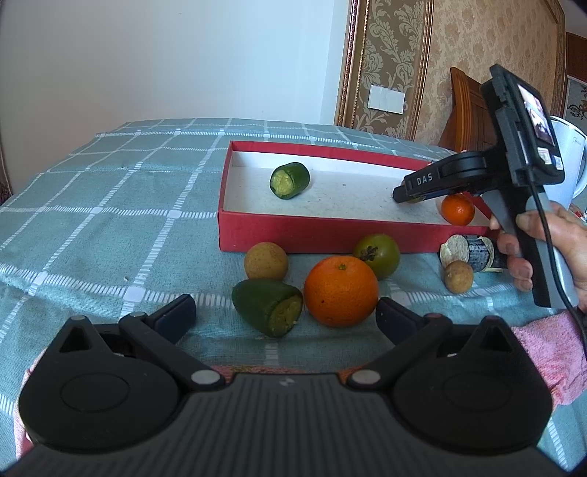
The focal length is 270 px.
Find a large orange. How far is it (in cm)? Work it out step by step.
Location: (341, 288)
Endpoints: (341, 255), (341, 326)
Span in the image = 326 - 255 = 71 px
Actual span ≈ 3.9 cm
Depth = focal length × actual span / span in the image = 270 × 3.9 / 71 = 14.8 cm
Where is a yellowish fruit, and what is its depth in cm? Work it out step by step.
Location: (266, 260)
Endpoints: (244, 259), (287, 261)
Span in the image = √((287 - 244)² + (261 - 259)²) = 43 px
Actual span ≈ 2.7 cm
Depth = focal length × actual span / span in the image = 270 × 2.7 / 43 = 17.0 cm
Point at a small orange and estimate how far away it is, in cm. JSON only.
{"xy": [457, 209], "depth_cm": 26.1}
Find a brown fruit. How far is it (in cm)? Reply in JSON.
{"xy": [459, 272], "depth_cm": 17.6}
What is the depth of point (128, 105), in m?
0.681
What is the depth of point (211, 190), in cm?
28.5
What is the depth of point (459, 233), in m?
0.209
